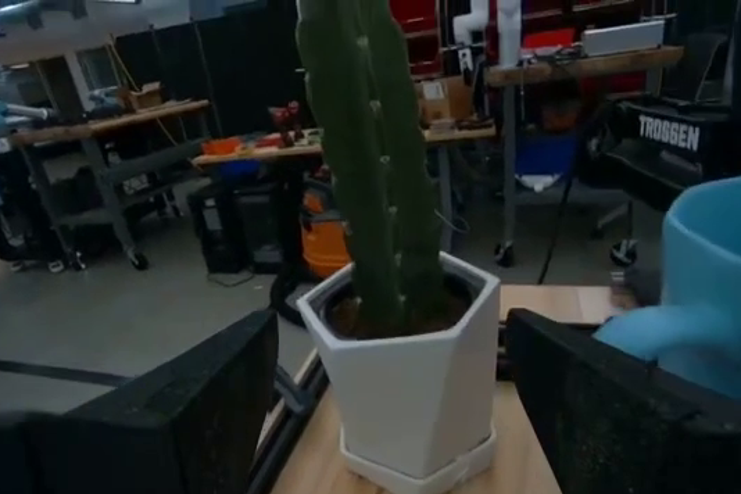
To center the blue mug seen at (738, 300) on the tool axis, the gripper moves 7.2 cm right and 1.3 cm up.
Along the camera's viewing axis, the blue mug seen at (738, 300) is 9.6 cm out.
